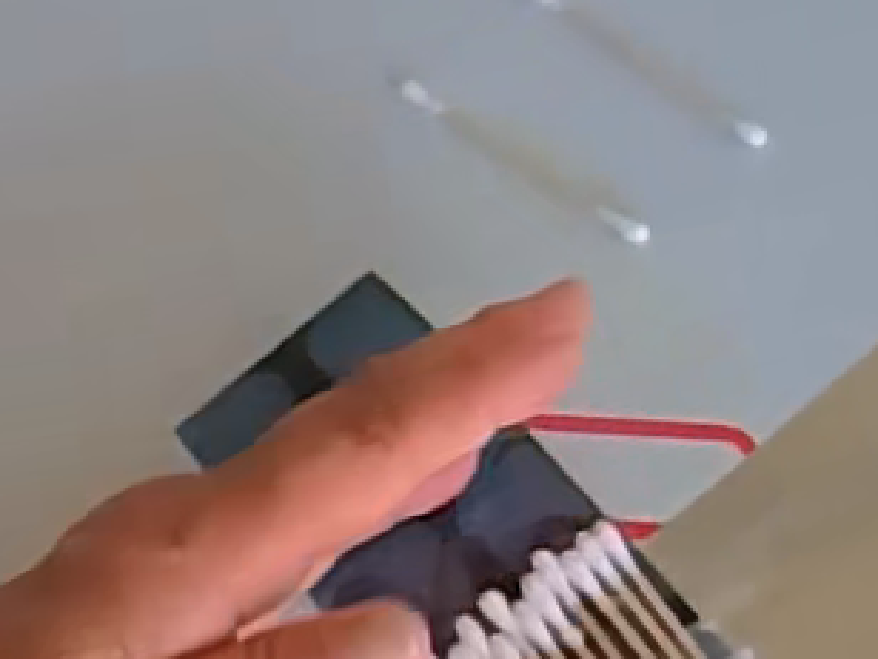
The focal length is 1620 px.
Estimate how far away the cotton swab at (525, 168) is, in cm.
39.2
